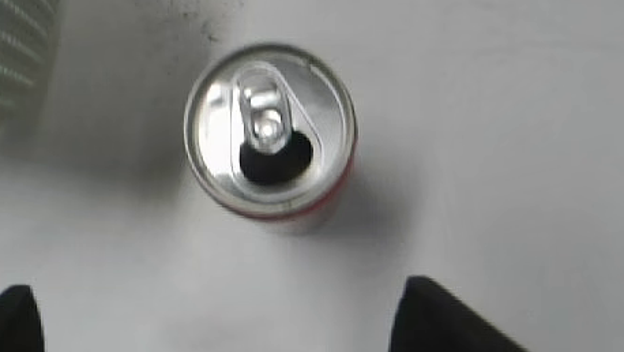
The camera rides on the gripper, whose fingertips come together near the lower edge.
Operator: State whether the can seen at (269,128) appears left or right of the gripper.
Robot: right
Operator: From the tips of the fingers, how far forward along the approach axis is the can seen at (269,128)? A rough figure will do.
Robot: ~88 mm
Operator: Need the vertical delta between the gripper's pointing axis and the can seen at (269,128) in end-effector coordinates. A rough figure will do.
Robot: up 10 mm
